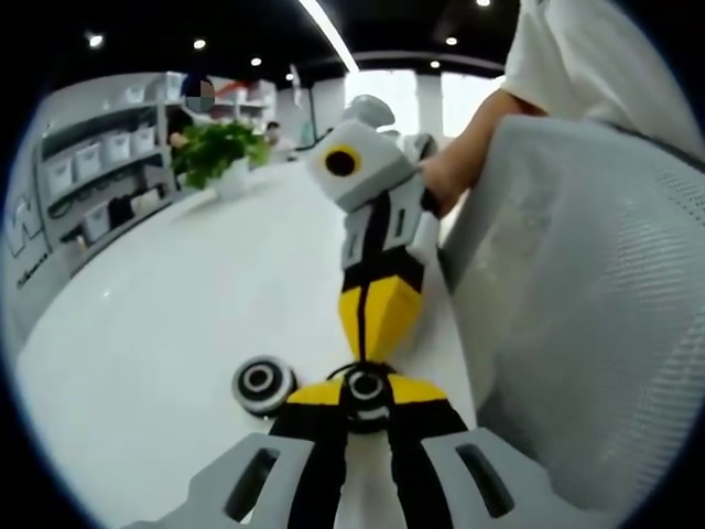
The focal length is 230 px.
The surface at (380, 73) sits 360.9 cm from the camera.
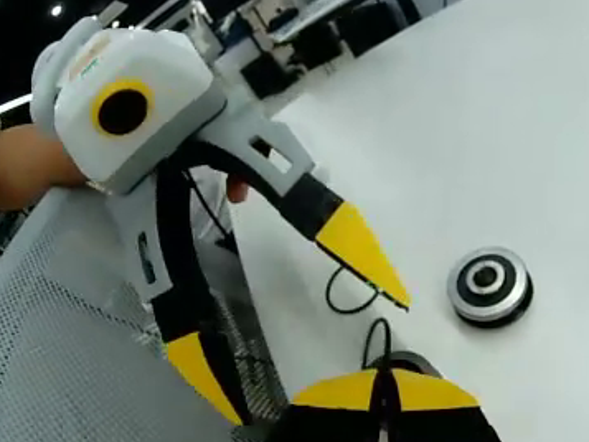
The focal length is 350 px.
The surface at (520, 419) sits 11.2 cm from the camera.
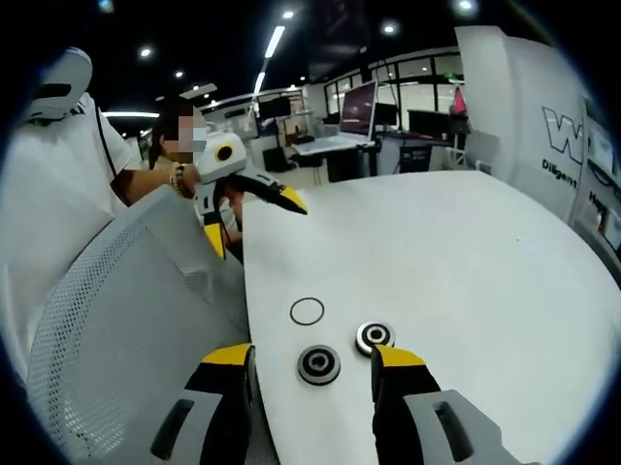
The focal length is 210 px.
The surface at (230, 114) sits 427.5 cm from the camera.
